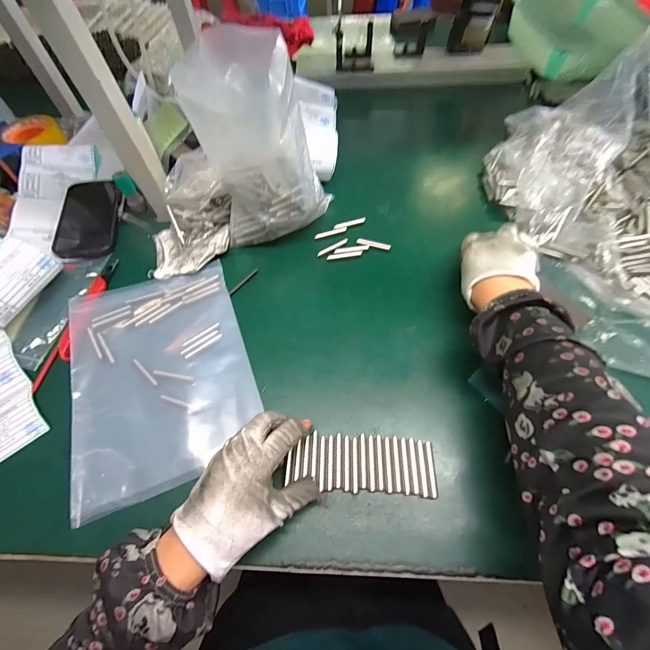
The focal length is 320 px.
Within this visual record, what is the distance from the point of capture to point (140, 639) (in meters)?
0.213

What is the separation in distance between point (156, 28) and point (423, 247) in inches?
36.42

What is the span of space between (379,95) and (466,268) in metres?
0.553

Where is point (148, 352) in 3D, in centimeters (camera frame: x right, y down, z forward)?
(-21.1, 3.3, 38.4)

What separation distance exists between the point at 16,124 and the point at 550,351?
93.5cm

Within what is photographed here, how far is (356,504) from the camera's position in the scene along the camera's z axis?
0.968ft

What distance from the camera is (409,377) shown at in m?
0.354

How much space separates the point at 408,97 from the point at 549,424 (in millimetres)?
758

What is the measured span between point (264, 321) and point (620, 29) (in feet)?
3.531

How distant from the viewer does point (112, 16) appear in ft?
2.587

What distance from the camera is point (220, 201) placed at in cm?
48.1

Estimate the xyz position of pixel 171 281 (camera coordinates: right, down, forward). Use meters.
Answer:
(-0.208, -0.059, 0.436)

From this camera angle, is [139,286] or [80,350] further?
[139,286]

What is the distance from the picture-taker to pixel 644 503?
0.553 ft

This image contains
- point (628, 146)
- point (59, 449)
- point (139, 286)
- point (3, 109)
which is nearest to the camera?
point (59, 449)

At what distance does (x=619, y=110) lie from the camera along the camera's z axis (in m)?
0.490

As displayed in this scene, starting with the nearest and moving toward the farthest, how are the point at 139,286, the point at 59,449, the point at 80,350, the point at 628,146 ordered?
the point at 59,449
the point at 80,350
the point at 139,286
the point at 628,146

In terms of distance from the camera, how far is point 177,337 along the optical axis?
0.392 metres

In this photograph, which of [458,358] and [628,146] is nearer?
[458,358]

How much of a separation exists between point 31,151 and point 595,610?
34.22 inches

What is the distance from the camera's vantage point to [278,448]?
0.904 ft

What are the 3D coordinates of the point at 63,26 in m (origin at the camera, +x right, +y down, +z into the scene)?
(-0.249, -0.284, 0.306)

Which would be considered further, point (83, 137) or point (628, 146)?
point (83, 137)
